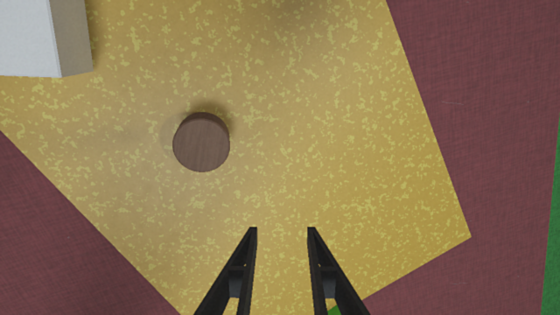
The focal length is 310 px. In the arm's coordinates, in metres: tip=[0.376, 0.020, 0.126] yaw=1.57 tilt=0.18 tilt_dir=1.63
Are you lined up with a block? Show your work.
Block: pixel (44, 38)
Spot straight below the gripper: (247, 125)
Gap right in the image ≈ -0.129 m
Gap up in the image ≈ 0.075 m
Image right, in the arm's axes = (cos(yaw), sin(yaw)) = (cos(1.57), sin(1.57)) = (0.001, 1.000)
Image up, in the arm's axes = (-sin(yaw), cos(yaw)) = (-1.000, 0.001)
Move = gap right × image right + gap up × image up = -0.129 × (0.001, 1.000) + 0.075 × (-1.000, 0.001) = (-0.075, -0.129) m
Target = tip + move = (0.376, 0.020) + (-0.075, -0.129) = (0.301, -0.109) m
Distance to move = √((-0.075)² + (-0.129)²) = 0.149 m
Lined up (within 0.02 m)? 0.149 ≥ 0.02, so no
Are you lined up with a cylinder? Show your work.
Cylinder: pixel (201, 142)
Spot straight below the gripper: (247, 125)
Gap right in the image ≈ -0.041 m
Gap up in the image ≈ -0.005 m
Image right, in the arm's axes = (cos(yaw), sin(yaw)) = (cos(1.57), sin(1.57)) = (0.001, 1.000)
Image up, in the arm's axes = (-sin(yaw), cos(yaw)) = (-1.000, 0.001)
Move = gap right × image right + gap up × image up = -0.041 × (0.001, 1.000) + (-0.005) × (-1.000, 0.001) = (0.005, -0.041) m
Target = tip + move = (0.376, 0.020) + (0.005, -0.041) = (0.381, -0.021) m
Distance to move = √(0.005² + (-0.041)²) = 0.041 m
Lined up (within 0.02 m)? 0.041 ≥ 0.02, so no
